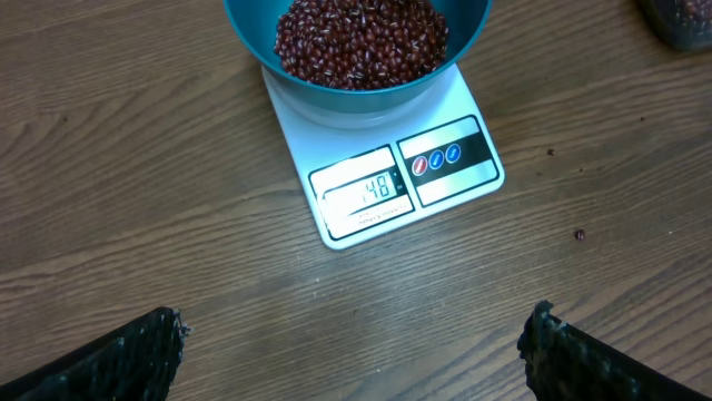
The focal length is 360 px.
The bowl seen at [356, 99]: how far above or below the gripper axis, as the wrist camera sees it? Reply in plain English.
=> About 0.032 meters up.
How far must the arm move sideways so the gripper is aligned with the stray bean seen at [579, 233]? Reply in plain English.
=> Just about 0.179 meters to the right.
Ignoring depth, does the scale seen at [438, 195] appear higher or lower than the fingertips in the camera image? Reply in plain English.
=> The scale seen at [438, 195] is higher in the camera image.
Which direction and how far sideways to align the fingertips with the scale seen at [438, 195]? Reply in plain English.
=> Looks like 0.063 meters to the right.
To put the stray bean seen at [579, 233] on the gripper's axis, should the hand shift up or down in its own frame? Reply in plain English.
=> The gripper should go down.
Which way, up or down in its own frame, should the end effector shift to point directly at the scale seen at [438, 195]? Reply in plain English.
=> Go down.
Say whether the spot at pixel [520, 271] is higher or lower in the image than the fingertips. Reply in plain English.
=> In the image, the spot at pixel [520, 271] appears higher than the fingertips.
